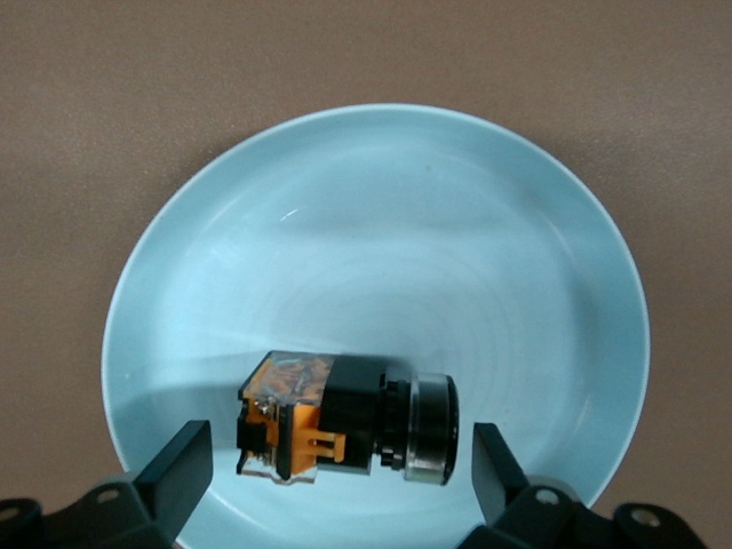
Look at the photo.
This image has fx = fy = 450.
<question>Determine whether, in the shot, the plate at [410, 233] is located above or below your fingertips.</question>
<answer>above</answer>
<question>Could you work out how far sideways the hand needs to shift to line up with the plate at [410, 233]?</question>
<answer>2.4cm right</answer>
